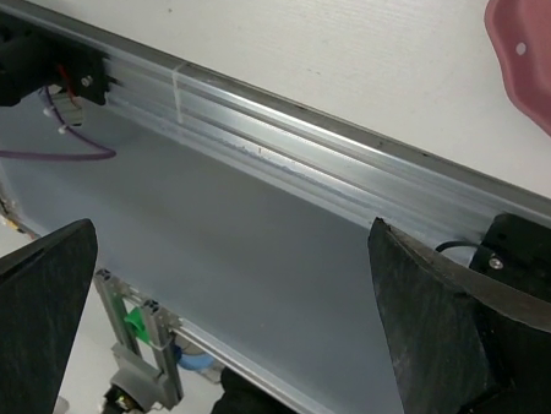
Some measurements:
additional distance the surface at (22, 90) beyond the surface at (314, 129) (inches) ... 3.9
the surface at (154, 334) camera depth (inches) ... 35.8
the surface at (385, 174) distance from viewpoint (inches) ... 15.5
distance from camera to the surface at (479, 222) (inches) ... 14.7
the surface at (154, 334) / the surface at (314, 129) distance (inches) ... 25.4
